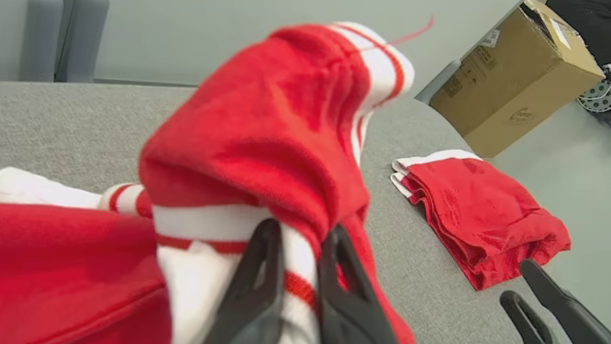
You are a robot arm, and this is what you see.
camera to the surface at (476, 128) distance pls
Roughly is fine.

1303 mm

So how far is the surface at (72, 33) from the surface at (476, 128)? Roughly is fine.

1071 mm

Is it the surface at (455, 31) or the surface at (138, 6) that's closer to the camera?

the surface at (138, 6)

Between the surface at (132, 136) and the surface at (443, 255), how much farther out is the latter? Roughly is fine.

133 mm

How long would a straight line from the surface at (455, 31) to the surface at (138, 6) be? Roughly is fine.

787 mm

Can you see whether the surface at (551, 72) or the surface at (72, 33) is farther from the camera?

the surface at (551, 72)

